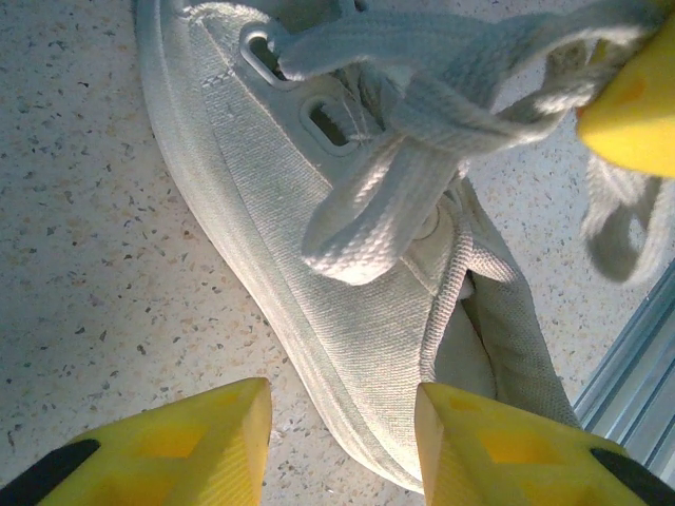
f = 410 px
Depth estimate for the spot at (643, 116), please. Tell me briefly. Around 2.5 inches.
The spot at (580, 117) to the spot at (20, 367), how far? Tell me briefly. Approximately 7.1 inches.
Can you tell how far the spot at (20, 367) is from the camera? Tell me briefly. Looks like 5.5 inches.
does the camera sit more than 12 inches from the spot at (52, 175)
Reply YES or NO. NO
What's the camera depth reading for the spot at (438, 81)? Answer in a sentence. The spot at (438, 81) sits about 3.2 inches away.
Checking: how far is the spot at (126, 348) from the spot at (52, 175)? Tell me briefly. Approximately 2.7 inches.
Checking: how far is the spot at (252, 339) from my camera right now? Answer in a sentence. The depth is 6.8 inches.
